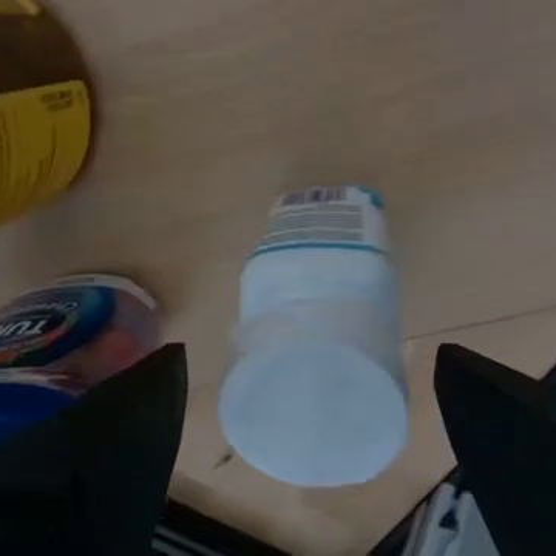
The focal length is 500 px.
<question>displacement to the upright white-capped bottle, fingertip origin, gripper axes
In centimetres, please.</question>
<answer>0.2cm to the left, 0.9cm up and 1.3cm back, relative to the hand.</answer>
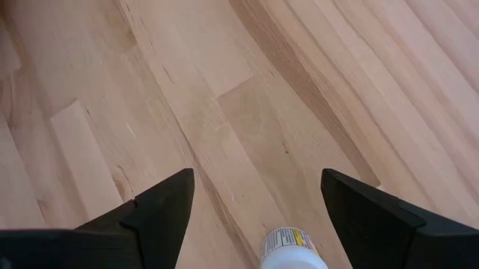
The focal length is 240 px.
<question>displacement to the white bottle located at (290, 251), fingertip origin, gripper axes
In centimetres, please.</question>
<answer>2.5cm to the right, 7.6cm down and 3.1cm forward, relative to the hand.</answer>
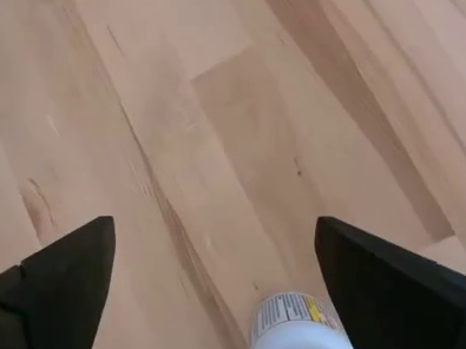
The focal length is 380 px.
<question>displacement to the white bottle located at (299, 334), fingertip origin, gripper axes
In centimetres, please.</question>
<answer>3.8cm to the right, 6.7cm down and 2.9cm forward, relative to the hand.</answer>
